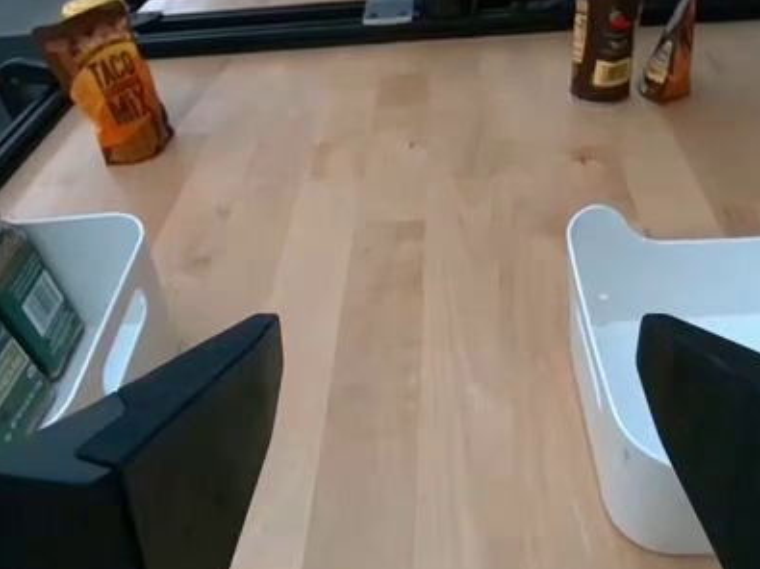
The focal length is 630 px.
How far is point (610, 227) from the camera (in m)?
0.29
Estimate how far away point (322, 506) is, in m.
0.28
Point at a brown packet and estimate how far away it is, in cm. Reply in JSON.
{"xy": [91, 50], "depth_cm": 45.9}
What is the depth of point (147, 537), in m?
0.06
